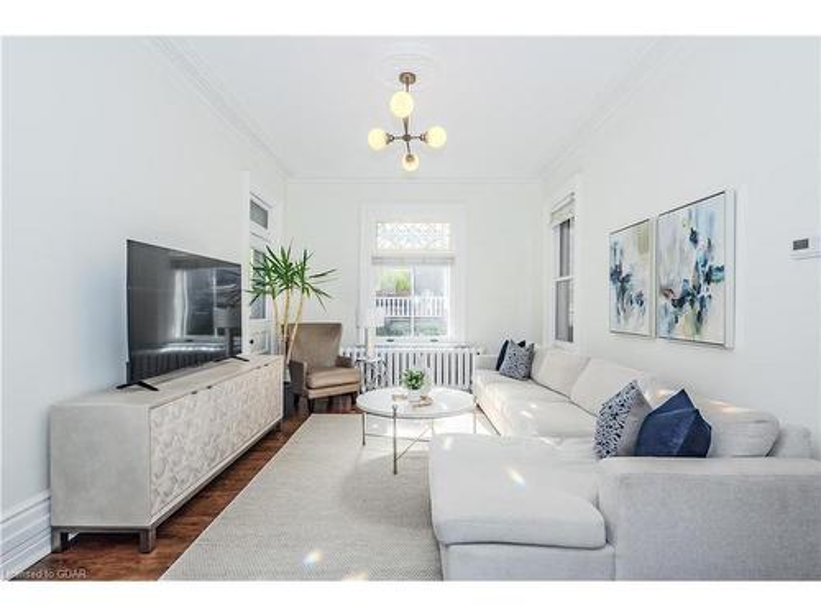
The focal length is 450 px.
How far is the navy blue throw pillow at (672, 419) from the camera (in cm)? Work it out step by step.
Edges: (636, 437), (711, 436)
Physical span ≈ 30.2 cm
Span in the image = √((711 − 636)² + (437 − 436)²) = 75 px
Distance from the camera = focal length × physical span / span in the image = 450 × 30.2 / 75 = 181.2 cm
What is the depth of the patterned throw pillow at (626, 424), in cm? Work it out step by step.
Edges: (636, 381), (604, 458)
Physical span ≈ 40.1 cm
Span in the image = √((636 − 604)² + (458 − 381)²) = 83 px
Distance from the camera = focal length × physical span / span in the image = 450 × 40.1 / 83 = 217.4 cm
